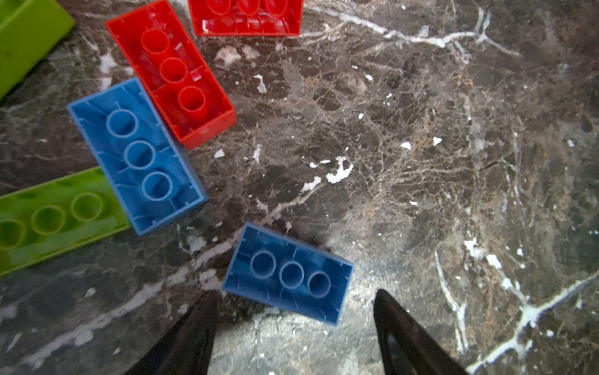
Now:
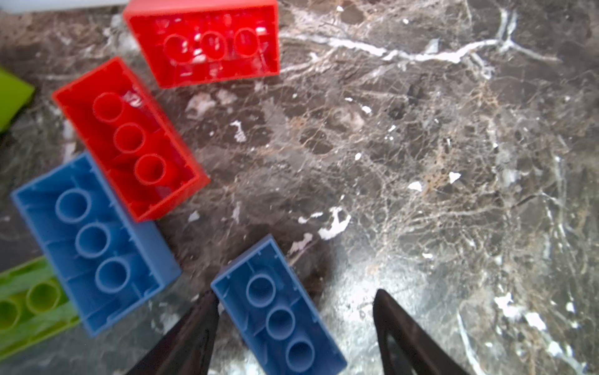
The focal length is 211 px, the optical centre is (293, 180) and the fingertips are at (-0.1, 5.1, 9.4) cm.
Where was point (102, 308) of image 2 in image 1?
[144, 217]
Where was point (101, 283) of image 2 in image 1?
[146, 192]
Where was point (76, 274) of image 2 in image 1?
[124, 183]
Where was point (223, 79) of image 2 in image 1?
[251, 34]
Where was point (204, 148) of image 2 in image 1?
[230, 95]
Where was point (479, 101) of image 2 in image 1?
[458, 81]
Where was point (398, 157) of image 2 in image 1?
[393, 119]
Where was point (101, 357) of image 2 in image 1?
[133, 271]
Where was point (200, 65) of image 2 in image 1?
[233, 18]
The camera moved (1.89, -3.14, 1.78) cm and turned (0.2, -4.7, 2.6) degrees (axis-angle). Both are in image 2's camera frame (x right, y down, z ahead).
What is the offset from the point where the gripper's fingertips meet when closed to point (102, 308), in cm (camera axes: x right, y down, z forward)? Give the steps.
Same point in image 1: (144, 217)
Lens distortion: small
Corrected for the turn = (144, 217) rotated by (-0.2, 4.7, -2.6) degrees = (170, 222)
Shift in y = 222 - 308 = -86 px
Pixels from centre = 222 - 180 = 42 px
Depth = (focal length * move down - pixels from centre * move ahead) / shift = (211 * (-3.14) - 42 * 1.78) / (-86) = (-662.54 - 74.76) / (-86) = -737.3 / (-86) = 8.6 cm
Right of the camera ~ -7.8 cm
Down from the camera ~ 4.9 cm
Offset = (right, down, depth) - fingertips = (-7.8, 4.9, 8.6) - (-0.1, 5.1, 9.4) = (-7.7, -0.2, -0.8) cm
Would the fingertips close on that exact spot? no
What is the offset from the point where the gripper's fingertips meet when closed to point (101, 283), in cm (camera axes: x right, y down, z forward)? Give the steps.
Same point in image 1: (146, 192)
Lens distortion: small
Corrected for the turn = (146, 192) rotated by (-0.2, 4.7, -2.6) degrees = (171, 198)
Shift in y = 198 - 283 = -85 px
Pixels from centre = 198 - 180 = 18 px
Depth = (focal length * move down - pixels from centre * move ahead) / shift = (211 * (-3.14) - 18 * 1.78) / (-85) = (-662.54 - 32.04) / (-85) = -694.58 / (-85) = 8.2 cm
Right of the camera ~ -7.5 cm
Down from the camera ~ 3.8 cm
Offset = (right, down, depth) - fingertips = (-7.5, 3.8, 8.2) - (-0.1, 5.1, 9.4) = (-7.4, -1.3, -1.2) cm
Would the fingertips close on that exact spot? no
